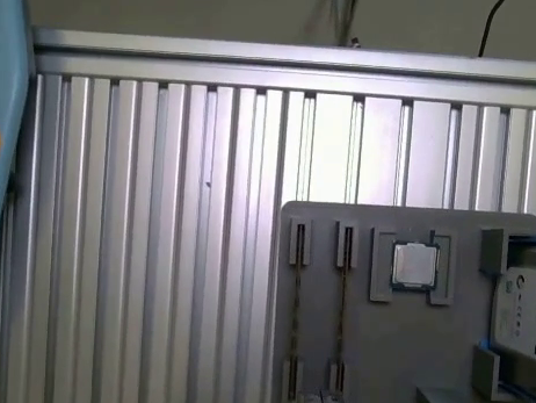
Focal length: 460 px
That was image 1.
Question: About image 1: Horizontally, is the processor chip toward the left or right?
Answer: right

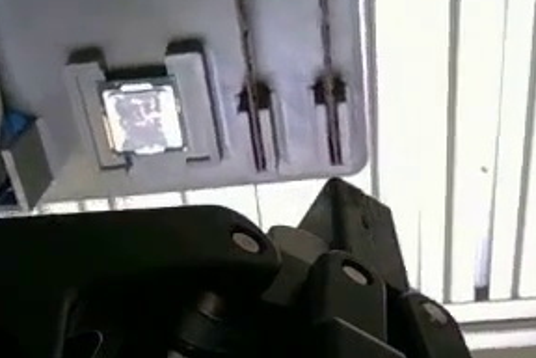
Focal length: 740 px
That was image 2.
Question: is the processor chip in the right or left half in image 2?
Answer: left

